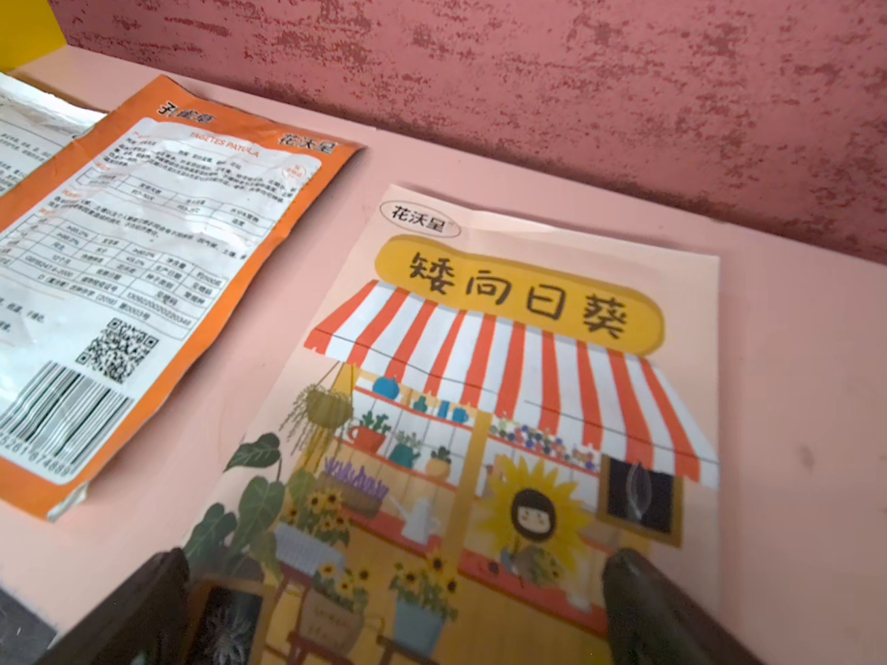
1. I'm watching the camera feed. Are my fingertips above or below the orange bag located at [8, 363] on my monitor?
below
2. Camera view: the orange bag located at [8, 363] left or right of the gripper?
left
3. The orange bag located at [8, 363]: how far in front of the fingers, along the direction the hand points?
4.9 centimetres
